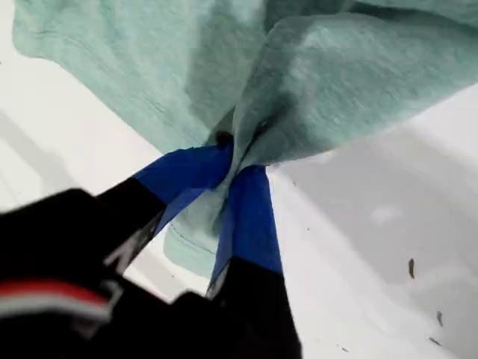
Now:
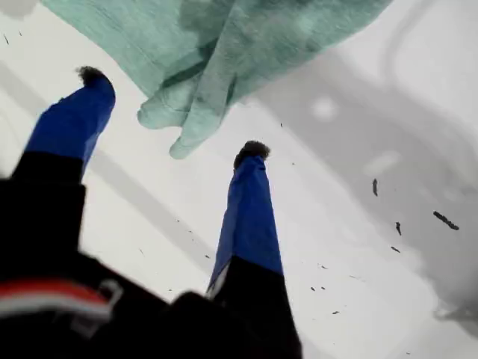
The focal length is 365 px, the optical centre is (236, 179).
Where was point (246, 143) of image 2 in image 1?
hidden
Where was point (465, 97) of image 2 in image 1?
out of view
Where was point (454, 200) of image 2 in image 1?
out of view
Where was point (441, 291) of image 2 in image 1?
out of view
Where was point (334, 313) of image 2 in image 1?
out of view
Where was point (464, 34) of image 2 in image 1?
out of view
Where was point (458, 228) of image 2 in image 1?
out of view
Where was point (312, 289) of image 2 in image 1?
out of view
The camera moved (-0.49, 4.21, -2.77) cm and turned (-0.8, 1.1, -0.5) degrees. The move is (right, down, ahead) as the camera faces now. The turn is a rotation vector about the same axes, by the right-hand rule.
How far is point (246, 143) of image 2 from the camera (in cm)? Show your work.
Same point in image 1: hidden, so can't triangulate
Depth ≈ 21.6 cm
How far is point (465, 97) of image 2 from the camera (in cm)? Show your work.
Same point in image 1: out of view, so can't triangulate
Depth ≈ 16.1 cm
